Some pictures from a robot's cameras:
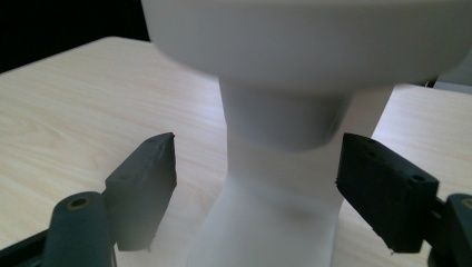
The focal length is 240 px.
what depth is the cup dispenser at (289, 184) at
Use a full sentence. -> The z-distance from the camera to the cup dispenser at (289, 184) is 21.4 centimeters.
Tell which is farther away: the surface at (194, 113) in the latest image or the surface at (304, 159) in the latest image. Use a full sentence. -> Between the surface at (304, 159) in the latest image and the surface at (194, 113) in the latest image, the one that lies farther from the camera is the surface at (194, 113) in the latest image.
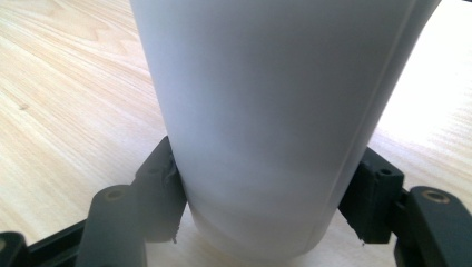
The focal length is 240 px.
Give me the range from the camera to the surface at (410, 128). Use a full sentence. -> Looking through the camera, the surface at (410, 128) is about 17.3 centimeters away.
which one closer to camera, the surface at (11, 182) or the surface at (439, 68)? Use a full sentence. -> The surface at (11, 182) and the surface at (439, 68) differ in depth, and the closer of them is the surface at (11, 182).
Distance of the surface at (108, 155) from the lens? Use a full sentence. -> The surface at (108, 155) sits 15.1 centimeters from the camera.
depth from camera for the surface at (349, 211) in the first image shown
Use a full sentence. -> Seen from the camera, the surface at (349, 211) in the first image shown lies at a depth of 21.8 centimeters.
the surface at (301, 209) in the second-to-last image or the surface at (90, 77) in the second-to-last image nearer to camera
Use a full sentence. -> Between the surface at (301, 209) in the second-to-last image and the surface at (90, 77) in the second-to-last image, the one more in the foreground is the surface at (301, 209) in the second-to-last image.
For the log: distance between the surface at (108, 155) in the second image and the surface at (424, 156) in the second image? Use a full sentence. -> The 3D distance between the surface at (108, 155) in the second image and the surface at (424, 156) in the second image comes to 20.5 centimeters.
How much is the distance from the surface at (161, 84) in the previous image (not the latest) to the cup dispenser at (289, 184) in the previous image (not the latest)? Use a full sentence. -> The straight-line distance between the surface at (161, 84) in the previous image (not the latest) and the cup dispenser at (289, 184) in the previous image (not the latest) is 30.9 centimeters.
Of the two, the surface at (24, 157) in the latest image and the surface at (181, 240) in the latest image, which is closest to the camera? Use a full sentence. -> Between the surface at (24, 157) in the latest image and the surface at (181, 240) in the latest image, the one more in the foreground is the surface at (181, 240) in the latest image.
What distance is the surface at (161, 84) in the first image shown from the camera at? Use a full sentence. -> The estimated depth of the surface at (161, 84) in the first image shown from the camera is 42.9 centimeters.
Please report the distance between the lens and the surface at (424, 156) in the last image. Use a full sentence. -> Relative to the camera, the surface at (424, 156) in the last image sits at a depth of 15.8 centimeters.
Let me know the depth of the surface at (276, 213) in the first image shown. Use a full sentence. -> The surface at (276, 213) in the first image shown lies at roughly 21.0 centimeters from the camera.
